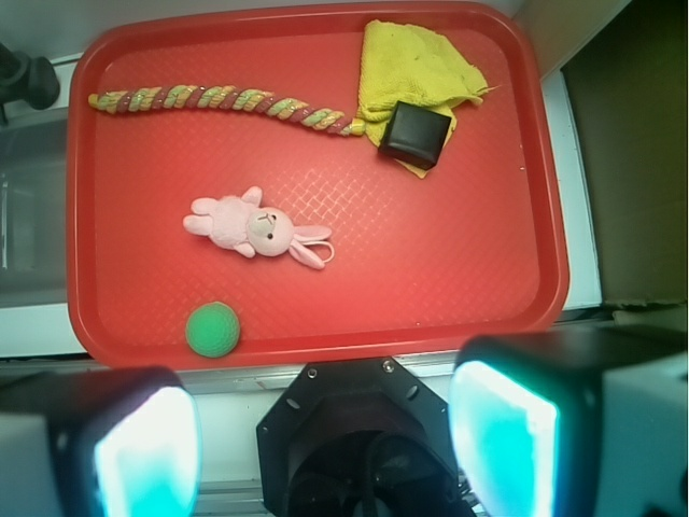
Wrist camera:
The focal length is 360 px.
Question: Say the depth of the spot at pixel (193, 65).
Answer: 30.3 centimeters

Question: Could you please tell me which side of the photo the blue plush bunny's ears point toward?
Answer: The plush bunny is actually pink, and its ears point toward the right.

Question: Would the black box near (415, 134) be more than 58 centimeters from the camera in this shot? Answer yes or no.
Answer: No

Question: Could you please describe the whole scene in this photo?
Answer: A red tray holds a twisted multicolored rope, a yellow cloth with a black block resting on it, a pink plush bunny and a green ball. Two gripper fingers with bright bluish-green glowing surfaces reach in at the bottom of the view, with a dark mount between them.

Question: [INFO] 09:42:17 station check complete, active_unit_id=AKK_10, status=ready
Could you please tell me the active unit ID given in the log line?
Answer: AKK_10

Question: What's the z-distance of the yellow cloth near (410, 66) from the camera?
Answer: 28.6 centimeters

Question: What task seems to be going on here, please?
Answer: Probably picking up objects from a tray

